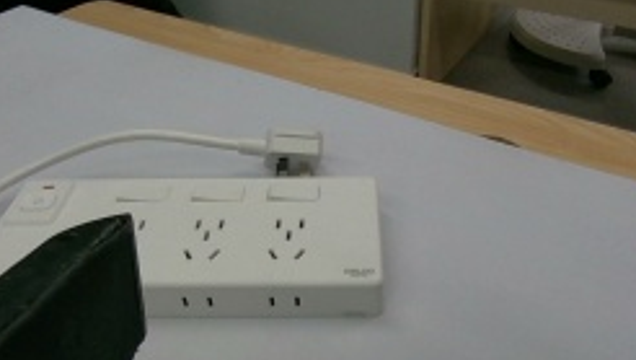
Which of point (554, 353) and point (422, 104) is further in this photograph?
point (422, 104)

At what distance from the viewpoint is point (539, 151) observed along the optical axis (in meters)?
0.424

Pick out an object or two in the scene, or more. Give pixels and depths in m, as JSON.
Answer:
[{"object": "strip", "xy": [218, 242], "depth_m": 0.298}]

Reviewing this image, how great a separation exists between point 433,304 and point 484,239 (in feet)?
0.198

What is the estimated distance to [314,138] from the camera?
357mm

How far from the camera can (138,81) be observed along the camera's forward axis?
19.81 inches

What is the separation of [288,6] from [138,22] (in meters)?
1.128

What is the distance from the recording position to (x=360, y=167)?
15.19 inches

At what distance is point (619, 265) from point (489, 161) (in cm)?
11.3

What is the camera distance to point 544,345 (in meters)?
0.264

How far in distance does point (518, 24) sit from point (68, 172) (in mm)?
1752

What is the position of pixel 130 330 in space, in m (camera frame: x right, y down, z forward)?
(-0.029, 0.024, 0.089)

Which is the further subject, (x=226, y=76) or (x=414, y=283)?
(x=226, y=76)

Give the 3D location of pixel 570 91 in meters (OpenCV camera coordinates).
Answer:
(0.775, -0.270, 1.686)

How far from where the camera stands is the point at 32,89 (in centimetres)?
50.0

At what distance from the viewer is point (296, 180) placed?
338 millimetres

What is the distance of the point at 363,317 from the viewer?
284 mm

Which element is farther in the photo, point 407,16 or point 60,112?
point 407,16
